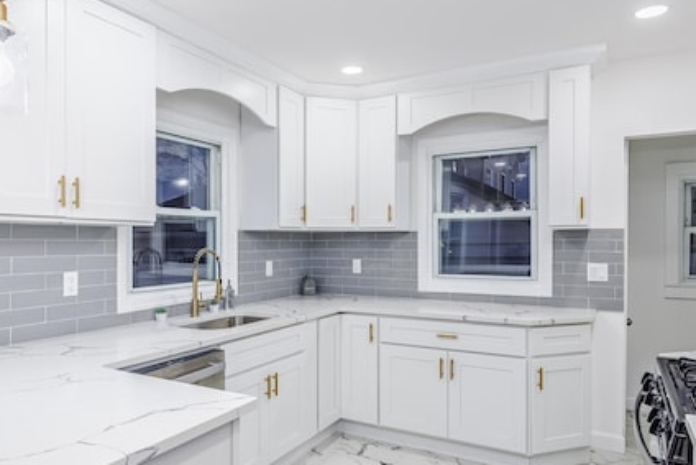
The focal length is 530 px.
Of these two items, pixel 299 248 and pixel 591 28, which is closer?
pixel 591 28

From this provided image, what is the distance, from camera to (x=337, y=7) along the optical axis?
2.63 metres

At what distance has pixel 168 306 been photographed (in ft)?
9.75

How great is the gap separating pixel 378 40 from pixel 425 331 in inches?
68.8

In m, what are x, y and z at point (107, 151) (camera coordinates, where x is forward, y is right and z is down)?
(2.32, -1.06, -0.35)

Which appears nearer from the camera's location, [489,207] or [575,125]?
[575,125]

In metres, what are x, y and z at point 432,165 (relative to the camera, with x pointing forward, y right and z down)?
(4.04, 0.63, -0.50)

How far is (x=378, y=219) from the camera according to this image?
3847 mm

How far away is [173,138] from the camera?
321 cm

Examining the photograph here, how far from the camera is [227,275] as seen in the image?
11.8ft

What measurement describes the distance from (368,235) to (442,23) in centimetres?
179

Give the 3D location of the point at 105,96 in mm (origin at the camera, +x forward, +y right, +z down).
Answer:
(2321, -1065, -596)

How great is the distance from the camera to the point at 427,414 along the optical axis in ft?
10.7

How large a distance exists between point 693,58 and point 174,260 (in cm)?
333

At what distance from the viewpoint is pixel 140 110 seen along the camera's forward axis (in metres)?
2.48

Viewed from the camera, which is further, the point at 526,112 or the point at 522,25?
the point at 526,112

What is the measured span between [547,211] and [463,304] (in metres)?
0.85

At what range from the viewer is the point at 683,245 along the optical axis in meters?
4.25

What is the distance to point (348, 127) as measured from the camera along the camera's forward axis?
12.8ft

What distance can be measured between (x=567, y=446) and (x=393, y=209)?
6.08ft

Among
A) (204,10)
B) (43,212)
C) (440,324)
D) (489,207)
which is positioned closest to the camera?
(43,212)

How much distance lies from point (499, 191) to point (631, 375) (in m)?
1.93

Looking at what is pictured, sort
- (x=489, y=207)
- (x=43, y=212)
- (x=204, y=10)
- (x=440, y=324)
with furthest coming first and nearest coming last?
(x=489, y=207), (x=440, y=324), (x=204, y=10), (x=43, y=212)
